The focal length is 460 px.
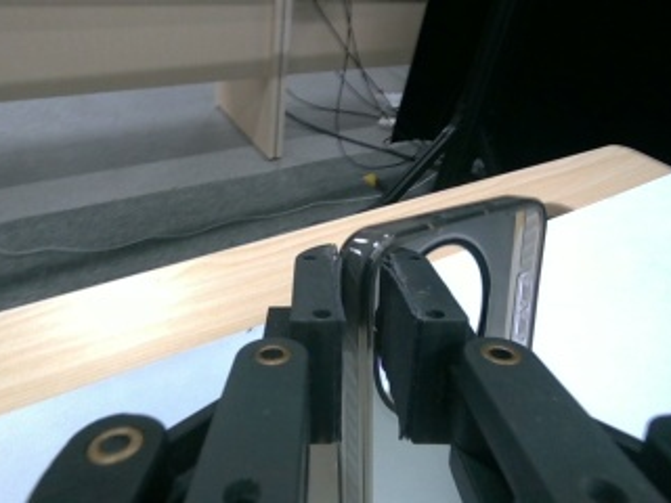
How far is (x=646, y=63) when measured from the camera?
1.063 meters

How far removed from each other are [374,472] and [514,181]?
1.525ft

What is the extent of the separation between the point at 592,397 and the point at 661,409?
0.135 ft

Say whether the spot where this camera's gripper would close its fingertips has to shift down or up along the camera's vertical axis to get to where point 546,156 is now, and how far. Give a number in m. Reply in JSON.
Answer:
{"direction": "up", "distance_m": 0.282}

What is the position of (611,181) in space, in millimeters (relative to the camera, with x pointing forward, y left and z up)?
(542, -324, 83)

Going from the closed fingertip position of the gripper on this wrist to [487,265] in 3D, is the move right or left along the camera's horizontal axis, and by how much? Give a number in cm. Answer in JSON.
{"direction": "right", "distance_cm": 3.5}

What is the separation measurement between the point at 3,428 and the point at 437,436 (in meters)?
0.230

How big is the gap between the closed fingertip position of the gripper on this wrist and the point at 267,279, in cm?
24.3

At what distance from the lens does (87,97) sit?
78.63 inches

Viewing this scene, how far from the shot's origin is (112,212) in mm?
1394

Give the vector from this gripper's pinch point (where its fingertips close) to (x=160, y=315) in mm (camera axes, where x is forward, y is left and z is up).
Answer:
(195, 127, -38)

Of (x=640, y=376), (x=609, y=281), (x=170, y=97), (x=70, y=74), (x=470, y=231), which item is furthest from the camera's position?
(x=170, y=97)

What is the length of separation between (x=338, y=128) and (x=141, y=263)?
1103 mm

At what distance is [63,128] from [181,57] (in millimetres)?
748

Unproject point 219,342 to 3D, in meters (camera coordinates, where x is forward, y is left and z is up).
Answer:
(0.271, 0.070, -0.055)

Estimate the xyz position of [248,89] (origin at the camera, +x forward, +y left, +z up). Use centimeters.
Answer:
(171.8, 33.3, 62.0)

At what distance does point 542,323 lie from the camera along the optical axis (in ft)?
1.041

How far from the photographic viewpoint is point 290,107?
2134 millimetres

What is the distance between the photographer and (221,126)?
6.327 ft

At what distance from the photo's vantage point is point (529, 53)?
1286mm

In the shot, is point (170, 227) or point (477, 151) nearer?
point (170, 227)

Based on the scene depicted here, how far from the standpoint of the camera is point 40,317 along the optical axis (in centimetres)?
29.3

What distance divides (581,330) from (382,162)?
1581 mm

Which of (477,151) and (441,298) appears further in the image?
(477,151)

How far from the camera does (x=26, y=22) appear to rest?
3.614 feet

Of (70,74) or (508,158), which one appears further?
(508,158)

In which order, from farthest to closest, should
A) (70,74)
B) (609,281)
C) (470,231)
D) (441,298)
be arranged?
(70,74) > (609,281) > (470,231) > (441,298)
